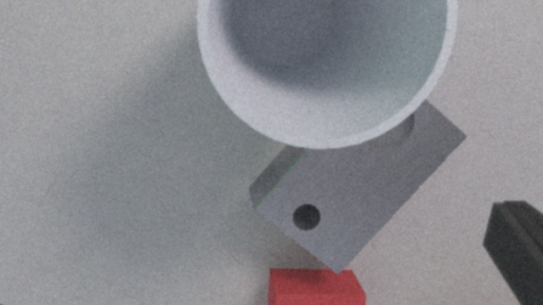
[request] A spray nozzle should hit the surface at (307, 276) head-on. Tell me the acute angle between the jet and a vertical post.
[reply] About 90 degrees
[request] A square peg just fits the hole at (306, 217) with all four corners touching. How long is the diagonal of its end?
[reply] About 1.3 centimeters
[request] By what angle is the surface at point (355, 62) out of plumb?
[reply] About 6 degrees
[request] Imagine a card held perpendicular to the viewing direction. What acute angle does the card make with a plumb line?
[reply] About 73 degrees
